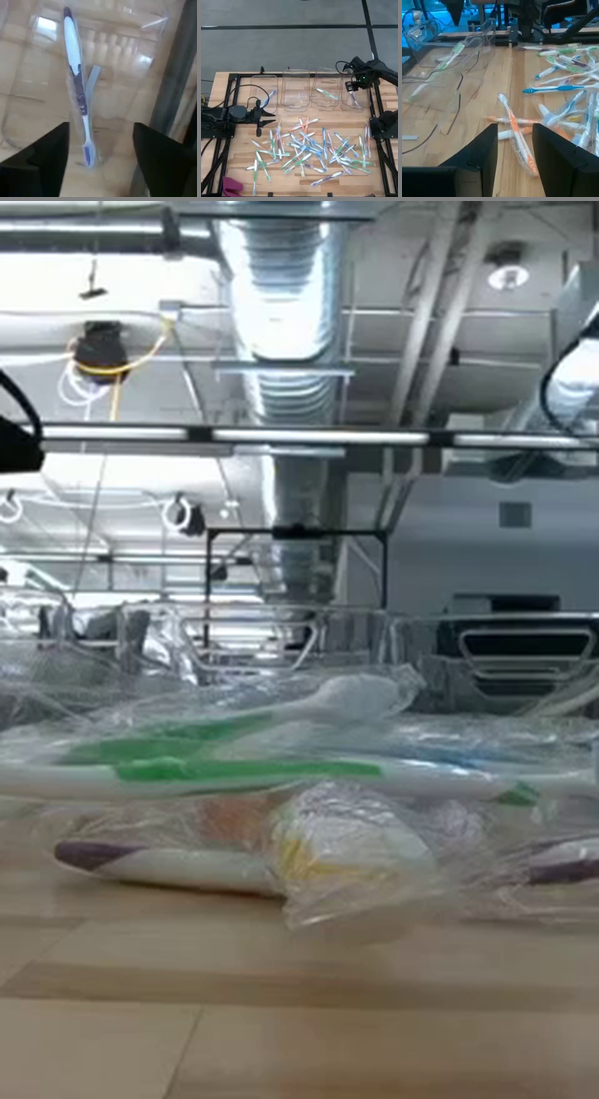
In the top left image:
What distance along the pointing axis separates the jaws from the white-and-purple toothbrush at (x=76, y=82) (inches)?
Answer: 4.1 in.
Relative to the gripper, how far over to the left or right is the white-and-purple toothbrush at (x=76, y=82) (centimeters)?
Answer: From here, 2.1 cm to the left.
